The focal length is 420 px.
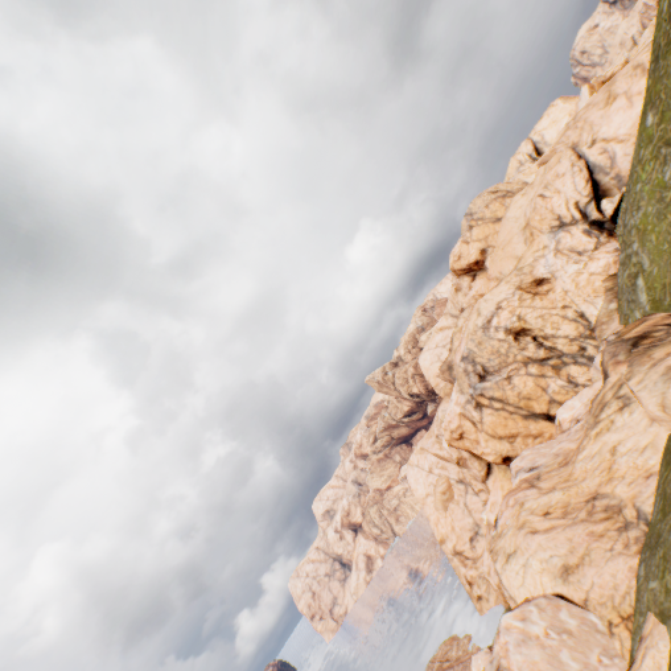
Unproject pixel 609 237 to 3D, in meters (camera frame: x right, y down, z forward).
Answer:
(27.64, -9.88, 45.27)

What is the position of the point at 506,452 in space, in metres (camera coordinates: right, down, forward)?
(19.46, 13.44, 49.59)

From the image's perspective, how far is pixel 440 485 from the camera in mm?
71835

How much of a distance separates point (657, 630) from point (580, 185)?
42.1 m

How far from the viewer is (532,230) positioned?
170 feet

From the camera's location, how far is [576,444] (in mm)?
30732

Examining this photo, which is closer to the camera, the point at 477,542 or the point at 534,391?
the point at 534,391

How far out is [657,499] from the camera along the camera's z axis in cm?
2045

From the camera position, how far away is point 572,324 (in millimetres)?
45305

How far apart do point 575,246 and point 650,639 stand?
1562 inches

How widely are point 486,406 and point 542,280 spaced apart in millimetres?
15179

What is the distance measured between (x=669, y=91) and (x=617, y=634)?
33983 millimetres

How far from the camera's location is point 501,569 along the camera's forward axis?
86.2 feet

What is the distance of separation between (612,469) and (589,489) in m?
1.64

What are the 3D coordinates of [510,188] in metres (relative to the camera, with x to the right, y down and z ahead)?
(27.80, -23.39, 70.36)

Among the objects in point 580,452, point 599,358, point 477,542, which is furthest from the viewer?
point 477,542

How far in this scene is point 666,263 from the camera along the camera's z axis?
30.1 metres

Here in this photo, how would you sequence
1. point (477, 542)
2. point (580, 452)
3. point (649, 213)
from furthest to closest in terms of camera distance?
point (477, 542) → point (649, 213) → point (580, 452)

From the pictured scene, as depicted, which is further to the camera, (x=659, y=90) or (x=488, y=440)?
(x=488, y=440)

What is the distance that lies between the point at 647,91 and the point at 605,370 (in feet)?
74.1

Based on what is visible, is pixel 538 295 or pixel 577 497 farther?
pixel 538 295

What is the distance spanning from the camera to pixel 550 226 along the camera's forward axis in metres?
48.9

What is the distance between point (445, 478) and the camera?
235 ft
